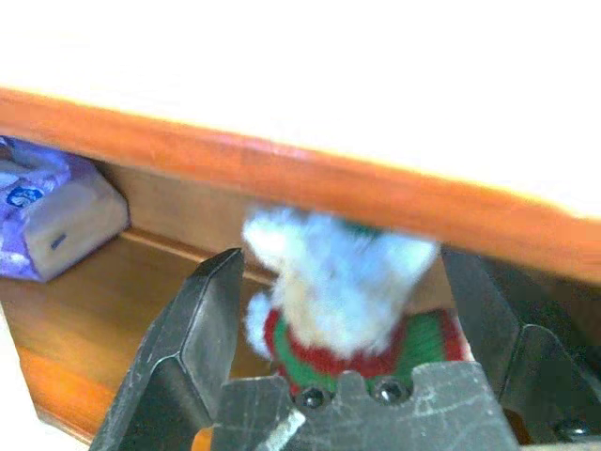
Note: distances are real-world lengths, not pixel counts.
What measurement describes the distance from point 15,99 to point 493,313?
12.5 centimetres

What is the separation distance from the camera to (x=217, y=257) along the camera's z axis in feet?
0.342

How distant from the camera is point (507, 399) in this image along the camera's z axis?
3.05 inches

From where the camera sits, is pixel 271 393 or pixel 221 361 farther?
pixel 221 361

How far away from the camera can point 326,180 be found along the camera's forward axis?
0.075 m

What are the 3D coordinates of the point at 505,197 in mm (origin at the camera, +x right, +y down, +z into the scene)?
(39, -5, 68)

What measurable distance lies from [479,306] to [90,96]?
0.343 feet

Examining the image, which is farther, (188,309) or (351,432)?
(188,309)

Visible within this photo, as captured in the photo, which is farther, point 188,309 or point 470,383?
point 188,309

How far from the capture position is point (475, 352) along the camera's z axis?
0.090 metres

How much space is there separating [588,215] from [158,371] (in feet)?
0.276

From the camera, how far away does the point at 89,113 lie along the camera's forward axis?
8.4cm

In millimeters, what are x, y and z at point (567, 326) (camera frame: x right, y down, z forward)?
(51, 19, 68)

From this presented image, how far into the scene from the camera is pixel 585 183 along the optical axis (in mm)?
68

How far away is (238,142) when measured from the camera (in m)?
0.075

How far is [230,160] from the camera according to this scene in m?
0.079

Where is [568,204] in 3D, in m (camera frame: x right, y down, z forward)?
(0.050, -0.004, 0.067)

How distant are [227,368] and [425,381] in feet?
0.160

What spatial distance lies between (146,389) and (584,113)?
105mm

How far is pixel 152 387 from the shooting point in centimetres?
6.6

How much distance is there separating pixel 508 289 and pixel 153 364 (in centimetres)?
7.4
